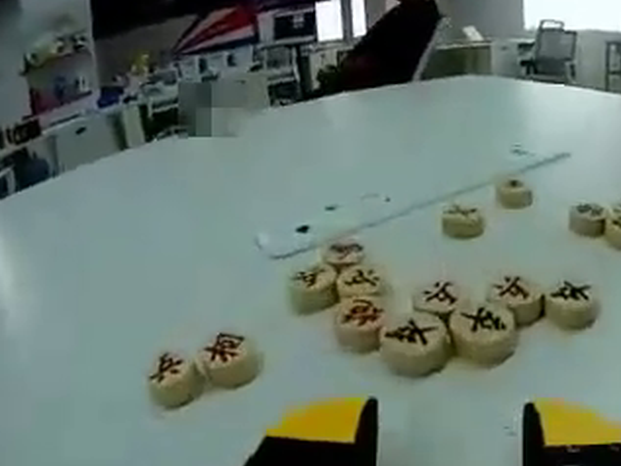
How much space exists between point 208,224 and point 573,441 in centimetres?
30.1

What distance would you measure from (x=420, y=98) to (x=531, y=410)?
69.0cm

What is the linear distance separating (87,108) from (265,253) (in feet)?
11.379

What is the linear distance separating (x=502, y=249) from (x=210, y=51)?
5548mm

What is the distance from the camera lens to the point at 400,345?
15.4cm

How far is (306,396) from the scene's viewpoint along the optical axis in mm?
156

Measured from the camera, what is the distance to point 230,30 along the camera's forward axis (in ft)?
16.567

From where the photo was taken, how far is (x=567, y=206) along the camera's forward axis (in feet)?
0.813

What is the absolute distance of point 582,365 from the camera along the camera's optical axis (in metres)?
0.131

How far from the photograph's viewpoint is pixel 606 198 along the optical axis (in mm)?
246

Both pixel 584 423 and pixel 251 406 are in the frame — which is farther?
pixel 251 406

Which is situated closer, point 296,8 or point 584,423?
point 584,423

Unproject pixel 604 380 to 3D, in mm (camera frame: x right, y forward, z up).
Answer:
(106, 120, -59)

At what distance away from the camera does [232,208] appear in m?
0.354

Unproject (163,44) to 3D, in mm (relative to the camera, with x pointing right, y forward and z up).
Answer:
(-2081, 4808, 2350)

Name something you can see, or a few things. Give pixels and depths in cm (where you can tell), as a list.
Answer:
- long white strip (408, 202): 30.0 cm
- table (36, 296)

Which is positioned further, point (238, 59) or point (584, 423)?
point (238, 59)

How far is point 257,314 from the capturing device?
0.212 metres
